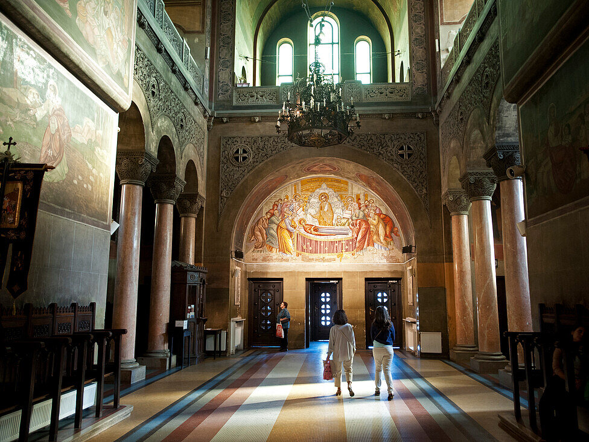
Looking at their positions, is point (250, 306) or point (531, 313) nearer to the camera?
point (531, 313)

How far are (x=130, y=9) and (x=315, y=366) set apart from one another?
27.9 ft

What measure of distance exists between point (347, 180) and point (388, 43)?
572cm

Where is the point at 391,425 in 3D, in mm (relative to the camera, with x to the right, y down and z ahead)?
(1193, 2509, 5718)

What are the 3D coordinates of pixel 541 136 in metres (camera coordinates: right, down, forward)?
(3.23, -1.10, 6.09)

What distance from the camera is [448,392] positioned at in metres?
7.94

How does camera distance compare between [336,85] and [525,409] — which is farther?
[336,85]

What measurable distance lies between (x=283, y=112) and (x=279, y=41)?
9.52m

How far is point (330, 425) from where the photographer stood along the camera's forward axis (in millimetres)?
5770

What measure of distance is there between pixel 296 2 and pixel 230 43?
16.3ft

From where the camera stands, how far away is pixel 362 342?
15998 millimetres

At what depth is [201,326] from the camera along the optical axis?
12.1 metres

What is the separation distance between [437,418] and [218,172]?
32.8ft

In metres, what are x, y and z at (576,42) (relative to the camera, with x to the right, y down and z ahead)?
(3.13, -1.98, 5.18)

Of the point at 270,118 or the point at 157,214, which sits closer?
the point at 157,214

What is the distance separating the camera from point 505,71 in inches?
282

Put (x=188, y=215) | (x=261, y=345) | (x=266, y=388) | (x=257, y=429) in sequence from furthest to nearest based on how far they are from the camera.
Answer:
(x=261, y=345)
(x=188, y=215)
(x=266, y=388)
(x=257, y=429)

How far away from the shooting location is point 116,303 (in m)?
8.98

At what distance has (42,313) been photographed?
5.45 meters

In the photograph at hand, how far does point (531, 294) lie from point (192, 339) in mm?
7991

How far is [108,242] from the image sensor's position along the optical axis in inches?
283

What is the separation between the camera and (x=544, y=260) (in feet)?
19.7

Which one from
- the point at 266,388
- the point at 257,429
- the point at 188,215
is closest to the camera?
the point at 257,429
